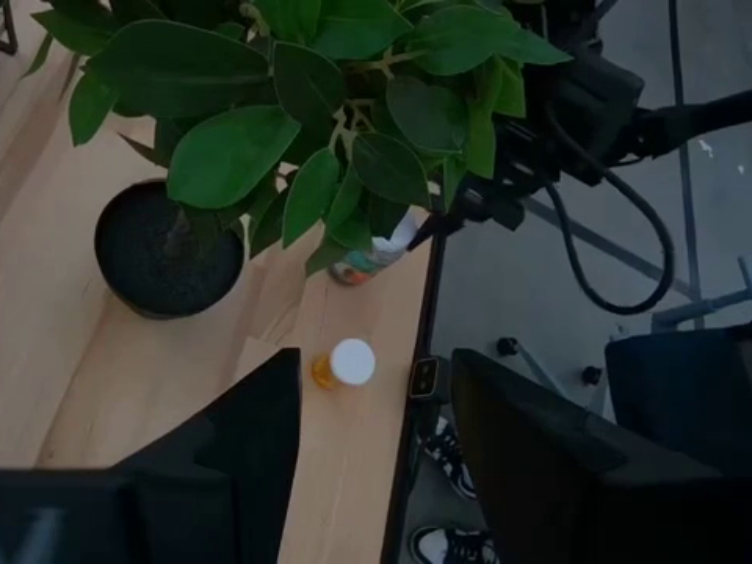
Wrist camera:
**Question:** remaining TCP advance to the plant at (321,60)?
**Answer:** Around 5.5 centimeters to go.

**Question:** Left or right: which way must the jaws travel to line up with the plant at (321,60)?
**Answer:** Easy: left.

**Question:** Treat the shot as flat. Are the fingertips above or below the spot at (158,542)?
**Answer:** In the shot, the fingertips are above the spot at (158,542).

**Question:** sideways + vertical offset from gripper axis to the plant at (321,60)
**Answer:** Move the gripper 1.4 centimeters left and 6.6 centimeters up.

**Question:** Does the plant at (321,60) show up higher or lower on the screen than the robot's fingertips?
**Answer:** In the 2D image, the plant at (321,60) appears higher than the robot's fingertips.

